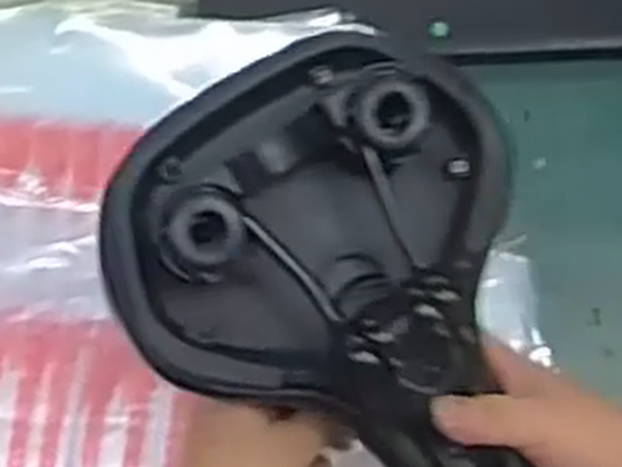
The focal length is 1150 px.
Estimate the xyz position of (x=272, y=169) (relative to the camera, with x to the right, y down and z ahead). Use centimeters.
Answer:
(-1.6, -2.7, 48.7)

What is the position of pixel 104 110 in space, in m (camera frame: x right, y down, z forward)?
(-0.131, -0.078, 0.743)

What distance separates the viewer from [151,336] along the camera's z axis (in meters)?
0.497

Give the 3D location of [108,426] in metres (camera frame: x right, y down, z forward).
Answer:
(-0.122, 0.116, 0.693)

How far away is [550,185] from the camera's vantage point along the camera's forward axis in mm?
731

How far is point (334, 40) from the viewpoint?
20.32 inches

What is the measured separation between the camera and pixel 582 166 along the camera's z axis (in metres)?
0.733

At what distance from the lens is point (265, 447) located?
52.9cm

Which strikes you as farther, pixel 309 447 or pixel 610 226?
pixel 610 226

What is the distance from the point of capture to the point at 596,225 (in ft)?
2.371

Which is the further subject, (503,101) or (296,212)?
(503,101)

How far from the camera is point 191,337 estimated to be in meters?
0.497

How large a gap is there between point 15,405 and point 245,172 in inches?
11.53

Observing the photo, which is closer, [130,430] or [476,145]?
[476,145]

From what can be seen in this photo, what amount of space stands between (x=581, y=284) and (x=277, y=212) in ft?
0.867

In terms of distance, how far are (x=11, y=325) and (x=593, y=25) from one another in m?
0.450

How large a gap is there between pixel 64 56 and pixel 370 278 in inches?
12.78

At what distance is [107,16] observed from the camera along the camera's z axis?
760 millimetres

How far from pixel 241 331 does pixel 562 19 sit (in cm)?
44.6

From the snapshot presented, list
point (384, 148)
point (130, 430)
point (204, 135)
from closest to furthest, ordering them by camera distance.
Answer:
1. point (384, 148)
2. point (204, 135)
3. point (130, 430)

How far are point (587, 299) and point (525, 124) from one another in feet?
0.401

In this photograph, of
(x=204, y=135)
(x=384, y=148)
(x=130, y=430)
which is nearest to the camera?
(x=384, y=148)

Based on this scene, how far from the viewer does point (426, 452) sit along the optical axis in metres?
0.516
